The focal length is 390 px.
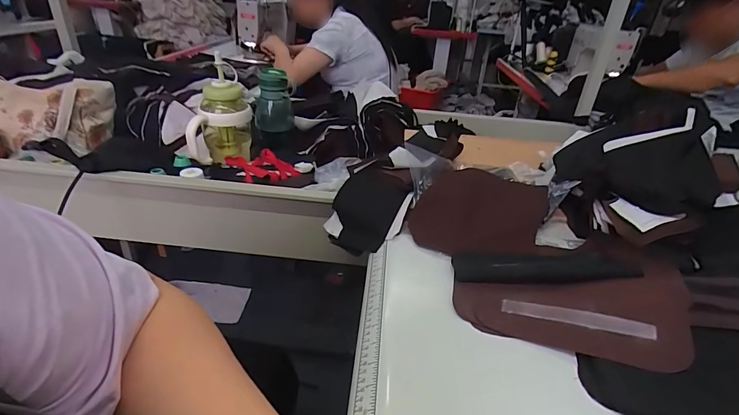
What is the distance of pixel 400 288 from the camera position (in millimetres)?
488

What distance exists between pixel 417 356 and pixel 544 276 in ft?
0.67

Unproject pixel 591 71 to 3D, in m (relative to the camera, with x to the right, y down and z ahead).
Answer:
(0.600, -0.367, 1.060)

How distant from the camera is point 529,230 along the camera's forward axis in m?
0.59

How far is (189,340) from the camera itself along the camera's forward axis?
296mm

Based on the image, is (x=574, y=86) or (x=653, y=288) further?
(x=574, y=86)

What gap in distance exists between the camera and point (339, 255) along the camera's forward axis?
2.356ft

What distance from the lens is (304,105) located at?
1.12 meters

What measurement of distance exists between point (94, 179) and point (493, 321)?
671 millimetres

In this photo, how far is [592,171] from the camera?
589 mm

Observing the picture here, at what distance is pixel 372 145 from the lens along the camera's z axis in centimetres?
101.3

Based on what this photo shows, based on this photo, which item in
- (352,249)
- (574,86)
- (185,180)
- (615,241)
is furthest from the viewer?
(574,86)

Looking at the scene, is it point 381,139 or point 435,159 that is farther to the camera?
point 381,139

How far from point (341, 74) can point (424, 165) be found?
991 mm

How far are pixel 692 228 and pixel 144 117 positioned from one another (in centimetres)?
104.8

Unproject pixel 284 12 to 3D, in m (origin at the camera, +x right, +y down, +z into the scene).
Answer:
(-0.342, -0.790, 1.585)

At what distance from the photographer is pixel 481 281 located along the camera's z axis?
1.618 ft

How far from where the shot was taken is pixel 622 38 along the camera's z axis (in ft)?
4.83

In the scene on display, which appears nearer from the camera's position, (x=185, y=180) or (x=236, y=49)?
(x=185, y=180)

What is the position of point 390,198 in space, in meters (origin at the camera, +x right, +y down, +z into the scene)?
(0.032, -0.015, 0.603)

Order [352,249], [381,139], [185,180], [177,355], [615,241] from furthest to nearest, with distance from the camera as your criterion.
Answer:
1. [381,139]
2. [185,180]
3. [352,249]
4. [615,241]
5. [177,355]

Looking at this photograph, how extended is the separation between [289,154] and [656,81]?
1365 mm

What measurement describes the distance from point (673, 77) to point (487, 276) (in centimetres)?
140.7
